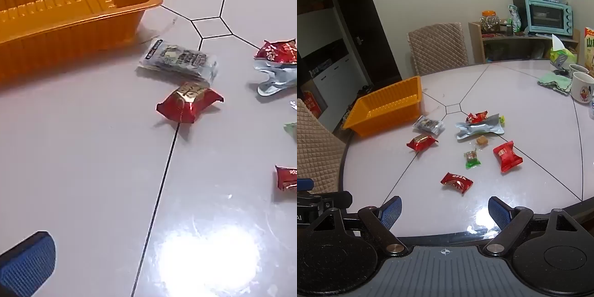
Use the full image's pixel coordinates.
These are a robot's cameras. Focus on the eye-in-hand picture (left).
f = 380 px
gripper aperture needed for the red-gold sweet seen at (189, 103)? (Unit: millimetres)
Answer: 36 millimetres.
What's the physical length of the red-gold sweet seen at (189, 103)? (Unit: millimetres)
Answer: 54 millimetres.
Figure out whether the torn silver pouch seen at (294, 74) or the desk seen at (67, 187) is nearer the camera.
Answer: The desk.
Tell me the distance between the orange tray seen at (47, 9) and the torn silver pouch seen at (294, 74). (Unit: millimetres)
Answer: 372 millimetres.
